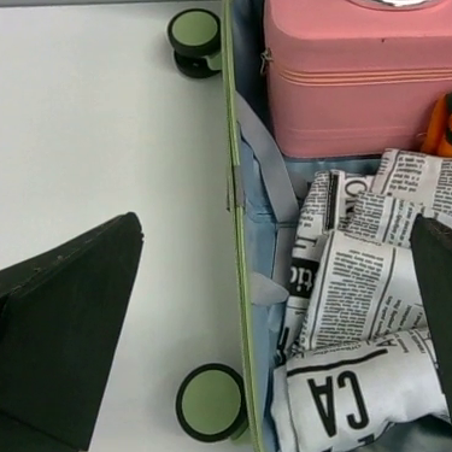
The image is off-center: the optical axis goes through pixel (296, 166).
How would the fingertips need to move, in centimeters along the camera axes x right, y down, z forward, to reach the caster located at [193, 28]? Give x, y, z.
(-9.5, -15.7, 32.0)

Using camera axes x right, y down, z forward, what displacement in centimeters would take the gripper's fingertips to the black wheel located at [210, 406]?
(-5.8, 16.3, 20.7)

